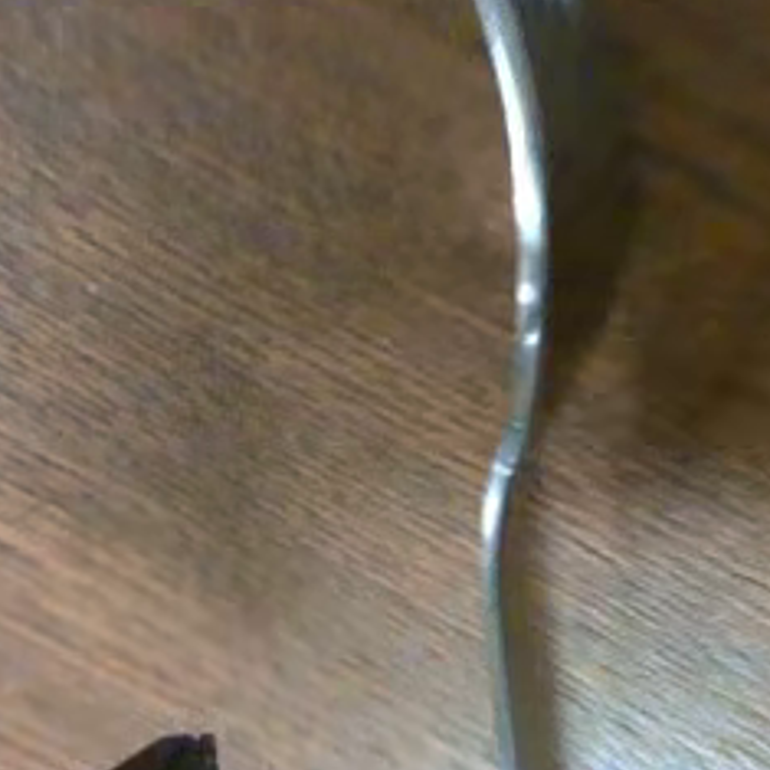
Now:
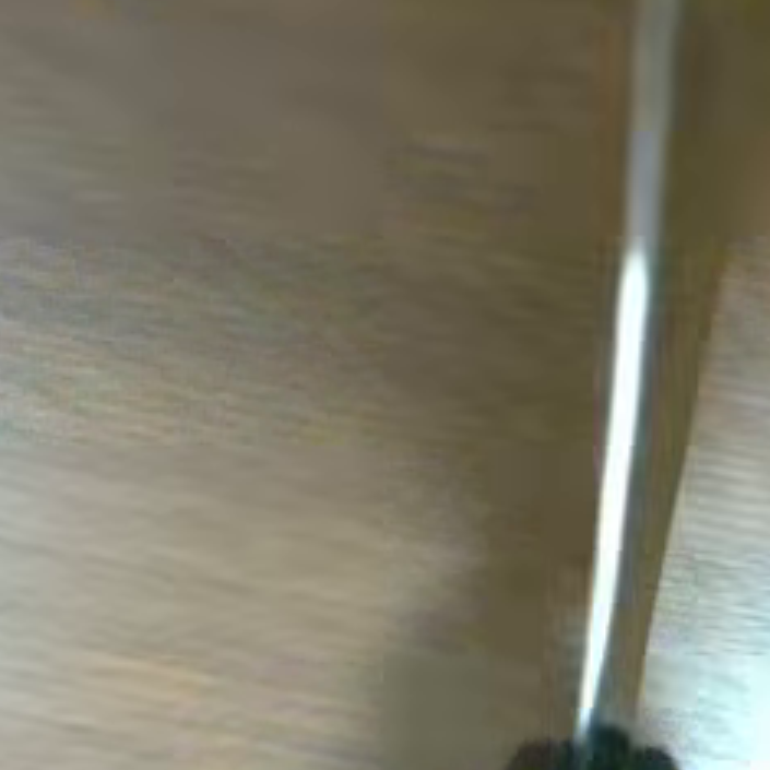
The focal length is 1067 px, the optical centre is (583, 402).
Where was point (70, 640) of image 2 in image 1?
[466, 743]
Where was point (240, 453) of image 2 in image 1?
[723, 629]
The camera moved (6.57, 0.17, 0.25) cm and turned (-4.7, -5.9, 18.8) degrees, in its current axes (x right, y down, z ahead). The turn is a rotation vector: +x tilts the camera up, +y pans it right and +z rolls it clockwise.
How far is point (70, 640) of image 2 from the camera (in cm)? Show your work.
In image 1: (466, 743)
Lens distortion: small
Without the rotation = (466, 743) rotated by (4.7, 5.9, -18.8) degrees = (675, 651)
Shift in x = 675 - 70 = 605 px
Pixels from centre = 675 - 583 = 92 px
Depth = (focal length * move right - pixels from centre * move ahead) / shift = (1067 * 6.57 - 92 * 0.25) / 605 = (7010.19 - 23) / 605 = 6987.19 / 605 = 11.5 cm
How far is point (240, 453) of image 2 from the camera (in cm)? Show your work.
In image 1: (723, 629)
Lens distortion: small
Without the rotation = (723, 629) rotated by (4.7, 5.9, -18.8) degrees = (885, 469)
Shift in x = 885 - 240 = 645 px
Pixels from centre = 885 - 583 = 302 px
Depth = (focal length * move right - pixels from centre * move ahead) / shift = (1067 * 6.57 - 302 * 0.25) / 645 = (7010.19 - 75.5) / 645 = 6934.69 / 645 = 10.8 cm
